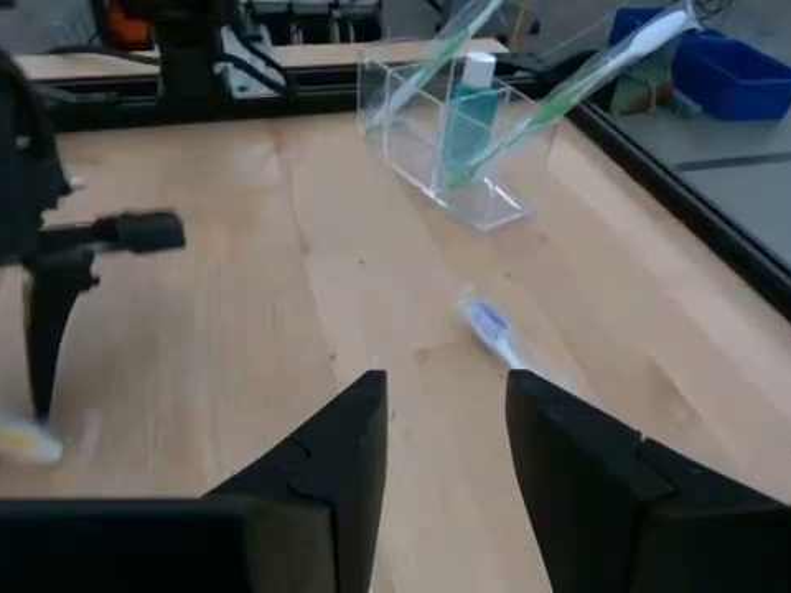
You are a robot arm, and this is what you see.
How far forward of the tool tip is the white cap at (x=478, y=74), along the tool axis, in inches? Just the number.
13.3
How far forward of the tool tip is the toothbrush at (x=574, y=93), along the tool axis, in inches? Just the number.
11.1
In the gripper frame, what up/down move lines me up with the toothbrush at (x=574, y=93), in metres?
up: 0.060
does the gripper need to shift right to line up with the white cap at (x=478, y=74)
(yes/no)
yes
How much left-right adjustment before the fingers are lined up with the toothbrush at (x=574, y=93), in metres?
right: 0.106
